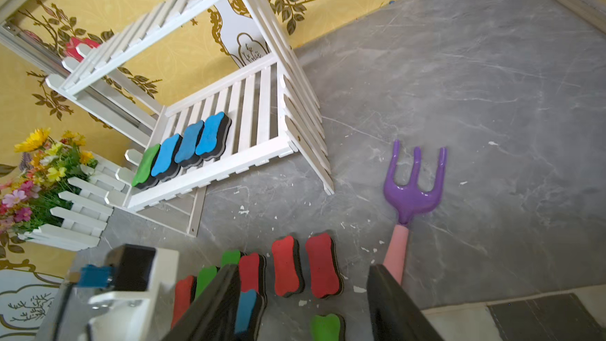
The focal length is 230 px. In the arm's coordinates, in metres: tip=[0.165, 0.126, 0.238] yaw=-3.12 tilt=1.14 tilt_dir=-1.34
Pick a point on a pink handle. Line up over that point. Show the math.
Pink handle: pixel (394, 259)
Where the gripper would land: (385, 312)
Offset right in the image ~ 0.023 m
Offset up in the image ~ 0.048 m
Image right, in the arm's axes = (cos(yaw), sin(yaw)) = (cos(-3.12), sin(-3.12)) = (-1.000, -0.022)
Image up, in the arm's axes = (-sin(yaw), cos(yaw)) = (0.022, -1.000)
Move = offset right * image right + offset up * image up = 0.023 * (-1.000, -0.022) + 0.048 * (0.022, -1.000) = (-0.022, -0.049) m
Goal = tip + move = (0.165, 0.126) + (-0.022, -0.049) = (0.143, 0.077) m
Distance to move = sqrt((-0.022)**2 + (-0.049)**2) = 0.054 m
Lined up already (within 0.02 m)? 0.054 >= 0.02, so no
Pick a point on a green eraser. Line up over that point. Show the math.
Green eraser: pixel (327, 327)
Where the gripper would land: (385, 312)
Offset right in the image ~ -0.063 m
Offset up in the image ~ -0.015 m
Image right, in the arm's axes = (cos(yaw), sin(yaw)) = (cos(-3.12), sin(-3.12)) = (-1.000, -0.022)
Image up, in the arm's axes = (-sin(yaw), cos(yaw)) = (0.022, -1.000)
Move = offset right * image right + offset up * image up = -0.063 * (-1.000, -0.022) + (-0.015) * (0.022, -1.000) = (0.063, 0.016) m
Goal = tip + move = (0.165, 0.126) + (0.063, 0.016) = (0.228, 0.142) m
Distance to move = sqrt(0.063**2 + 0.016**2) = 0.065 m
Lined up already (within 0.02 m)? 0.065 >= 0.02, so no
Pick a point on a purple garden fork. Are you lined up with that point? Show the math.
Purple garden fork: pixel (410, 201)
Where the gripper would land: (385, 312)
Offset right in the image ~ 0.057 m
Offset up in the image ~ 0.114 m
Image right, in the arm's axes = (cos(yaw), sin(yaw)) = (cos(-3.12), sin(-3.12)) = (-1.000, -0.022)
Image up, in the arm's axes = (-sin(yaw), cos(yaw)) = (0.022, -1.000)
Move = offset right * image right + offset up * image up = 0.057 * (-1.000, -0.022) + 0.114 * (0.022, -1.000) = (-0.054, -0.115) m
Goal = tip + move = (0.165, 0.126) + (-0.054, -0.115) = (0.111, 0.011) m
Distance to move = sqrt((-0.054)**2 + (-0.115)**2) = 0.127 m
Lined up (within 0.02 m)? 0.127 >= 0.02, so no
